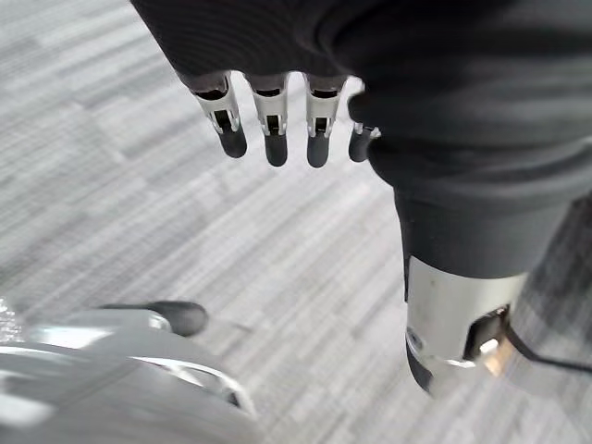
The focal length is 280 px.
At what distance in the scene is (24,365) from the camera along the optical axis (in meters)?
0.16

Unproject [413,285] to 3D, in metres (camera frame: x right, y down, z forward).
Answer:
(0.034, 0.017, 0.088)

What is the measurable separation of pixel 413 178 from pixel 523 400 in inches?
40.33

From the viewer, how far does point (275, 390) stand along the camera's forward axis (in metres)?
0.57

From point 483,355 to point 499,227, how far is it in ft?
0.17

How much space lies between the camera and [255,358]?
1.862 feet

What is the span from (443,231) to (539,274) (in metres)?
1.05

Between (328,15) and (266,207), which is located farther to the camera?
(266,207)

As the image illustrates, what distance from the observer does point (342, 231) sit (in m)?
0.69

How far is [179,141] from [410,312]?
60.7 centimetres

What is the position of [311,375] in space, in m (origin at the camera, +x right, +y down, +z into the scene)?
(0.015, 0.309, 0.599)

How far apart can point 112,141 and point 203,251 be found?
0.28 meters

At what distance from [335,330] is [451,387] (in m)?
0.55

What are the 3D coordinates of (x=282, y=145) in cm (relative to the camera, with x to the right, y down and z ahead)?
(-1.4, -5.6, 18.4)

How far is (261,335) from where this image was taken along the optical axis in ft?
1.90

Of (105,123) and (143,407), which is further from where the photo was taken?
(105,123)

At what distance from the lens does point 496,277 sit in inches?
2.87

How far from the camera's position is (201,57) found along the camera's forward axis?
0.09 meters

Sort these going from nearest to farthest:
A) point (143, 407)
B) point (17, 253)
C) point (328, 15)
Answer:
1. point (328, 15)
2. point (143, 407)
3. point (17, 253)

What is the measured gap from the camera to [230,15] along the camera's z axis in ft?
0.22

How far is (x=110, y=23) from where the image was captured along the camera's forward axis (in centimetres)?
59.3

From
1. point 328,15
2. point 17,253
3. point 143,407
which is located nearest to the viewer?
point 328,15

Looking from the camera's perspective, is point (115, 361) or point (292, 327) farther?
point (292, 327)
